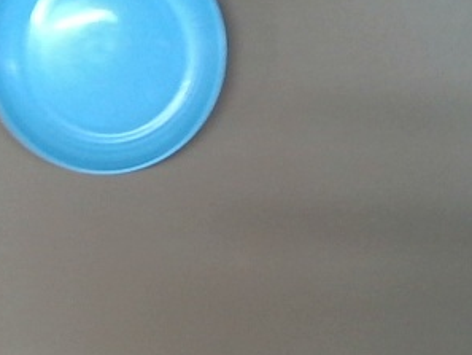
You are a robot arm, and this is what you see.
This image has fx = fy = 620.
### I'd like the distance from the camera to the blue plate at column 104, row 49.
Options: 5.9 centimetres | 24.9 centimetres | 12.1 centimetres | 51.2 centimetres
51.2 centimetres

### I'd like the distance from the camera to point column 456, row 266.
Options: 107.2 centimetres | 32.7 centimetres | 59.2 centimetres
59.2 centimetres

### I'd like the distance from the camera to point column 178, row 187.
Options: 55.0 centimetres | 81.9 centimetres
55.0 centimetres

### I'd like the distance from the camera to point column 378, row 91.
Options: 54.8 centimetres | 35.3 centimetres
54.8 centimetres

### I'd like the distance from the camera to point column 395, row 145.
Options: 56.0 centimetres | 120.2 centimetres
56.0 centimetres

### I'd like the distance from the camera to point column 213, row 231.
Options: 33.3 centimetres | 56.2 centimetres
56.2 centimetres

